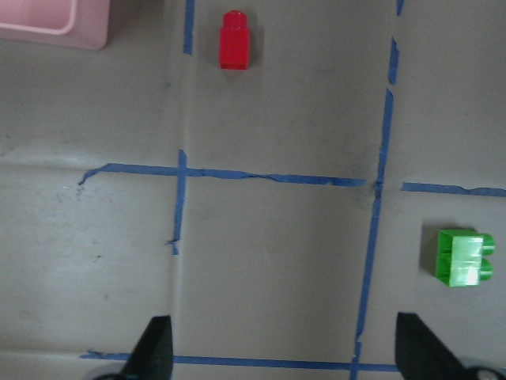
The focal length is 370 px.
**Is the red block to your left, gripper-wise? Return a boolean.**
true

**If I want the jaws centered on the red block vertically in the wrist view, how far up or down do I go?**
up by 19.7 centimeters

